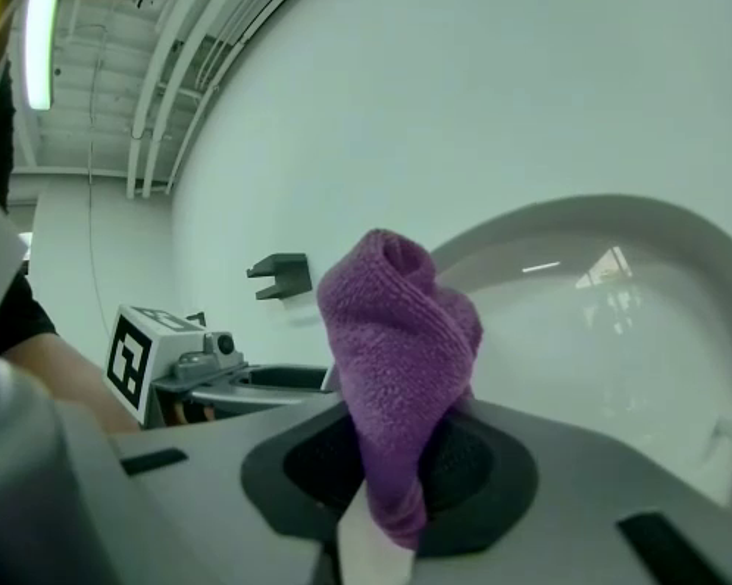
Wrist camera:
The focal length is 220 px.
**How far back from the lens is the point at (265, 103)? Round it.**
Approx. 66 centimeters.

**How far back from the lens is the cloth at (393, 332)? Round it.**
Approx. 8 centimeters.

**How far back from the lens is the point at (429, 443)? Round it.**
Approx. 8 centimeters.

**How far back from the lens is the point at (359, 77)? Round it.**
Approx. 41 centimeters.

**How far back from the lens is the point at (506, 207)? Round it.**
Approx. 28 centimeters.

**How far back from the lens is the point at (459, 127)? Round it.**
Approx. 31 centimeters.

